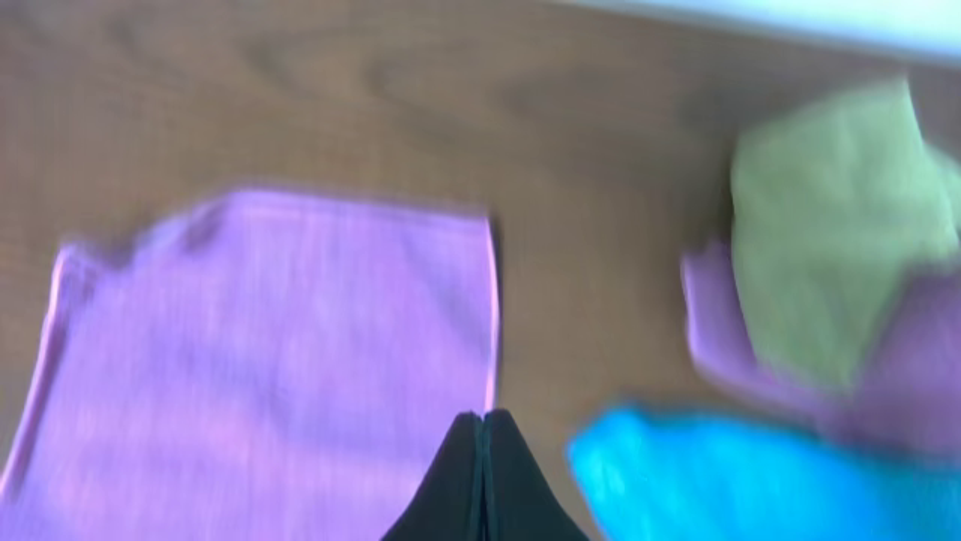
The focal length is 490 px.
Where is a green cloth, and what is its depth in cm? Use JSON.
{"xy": [846, 188], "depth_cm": 31.4}
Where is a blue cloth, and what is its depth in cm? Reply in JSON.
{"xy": [706, 478], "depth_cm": 30.8}
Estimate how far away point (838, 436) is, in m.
0.306
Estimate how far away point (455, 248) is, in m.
0.343
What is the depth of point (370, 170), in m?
0.353
